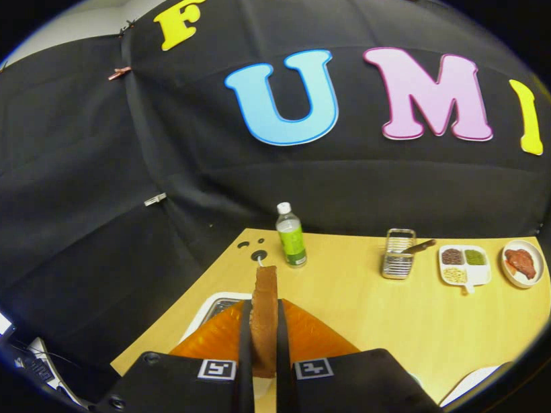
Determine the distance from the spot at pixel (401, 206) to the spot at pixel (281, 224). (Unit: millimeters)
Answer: ~370 mm
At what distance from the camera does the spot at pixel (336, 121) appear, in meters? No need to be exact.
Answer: Approximately 0.54 m.
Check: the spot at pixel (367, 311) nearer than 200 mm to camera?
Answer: No
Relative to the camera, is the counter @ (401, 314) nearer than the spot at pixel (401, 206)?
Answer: Yes
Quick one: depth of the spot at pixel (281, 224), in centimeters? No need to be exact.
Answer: About 56 cm.
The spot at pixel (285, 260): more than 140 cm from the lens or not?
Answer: No
